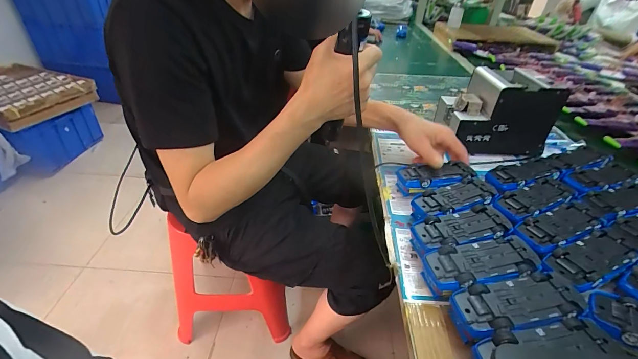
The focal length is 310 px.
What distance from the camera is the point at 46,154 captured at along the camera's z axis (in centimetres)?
164.1

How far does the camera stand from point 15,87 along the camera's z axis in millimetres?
1698

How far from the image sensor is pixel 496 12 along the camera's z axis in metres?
2.064

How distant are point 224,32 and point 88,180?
1.683 meters

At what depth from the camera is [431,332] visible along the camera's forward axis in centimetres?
33.7

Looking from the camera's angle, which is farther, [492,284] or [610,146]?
[610,146]

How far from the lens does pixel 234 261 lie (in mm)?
706

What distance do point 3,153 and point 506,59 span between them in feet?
7.897

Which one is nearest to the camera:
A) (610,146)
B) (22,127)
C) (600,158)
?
(600,158)

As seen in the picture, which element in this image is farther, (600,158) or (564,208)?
(600,158)

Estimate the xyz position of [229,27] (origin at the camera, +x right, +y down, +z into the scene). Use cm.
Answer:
(-15.2, -25.9, 52.2)

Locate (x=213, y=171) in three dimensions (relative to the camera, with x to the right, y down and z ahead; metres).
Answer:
(-0.162, -0.013, 0.470)

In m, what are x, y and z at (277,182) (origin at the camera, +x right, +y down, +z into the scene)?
(-0.104, 0.007, 0.764)

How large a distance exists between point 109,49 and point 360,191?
0.676 metres

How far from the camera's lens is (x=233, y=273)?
3.850 feet

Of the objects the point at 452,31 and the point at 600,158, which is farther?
the point at 452,31

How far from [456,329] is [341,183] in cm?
59.7

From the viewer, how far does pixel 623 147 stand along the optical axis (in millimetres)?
671

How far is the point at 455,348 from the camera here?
0.325 meters

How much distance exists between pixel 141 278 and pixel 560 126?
4.848 feet

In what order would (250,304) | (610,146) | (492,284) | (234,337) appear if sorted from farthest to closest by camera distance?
1. (234,337)
2. (250,304)
3. (610,146)
4. (492,284)

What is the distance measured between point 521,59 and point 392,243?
128.1 centimetres

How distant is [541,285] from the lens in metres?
0.337
